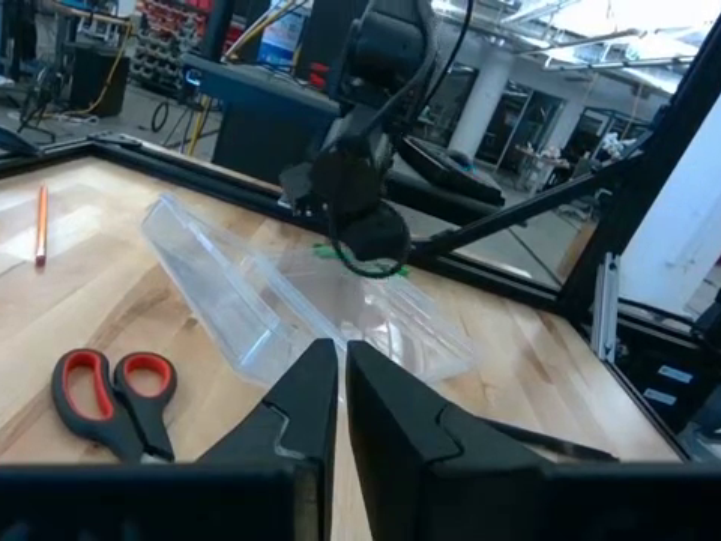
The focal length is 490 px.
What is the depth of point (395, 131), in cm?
44.2
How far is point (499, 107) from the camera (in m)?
3.993
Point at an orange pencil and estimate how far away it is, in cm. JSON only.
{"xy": [44, 194], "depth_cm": 52.3}
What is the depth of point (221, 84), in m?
1.015
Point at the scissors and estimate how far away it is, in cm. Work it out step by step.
Location: (128, 430)
Opposite edges: (55, 403), (164, 408)
Size in pixels = sqrt((164 - 55)^2 + (408 - 403)^2) = 109 px
Real size ≈ 6.0 cm
Depth = focal length * real size / size in pixels = 490 * 6.0 / 109 = 27.0 cm
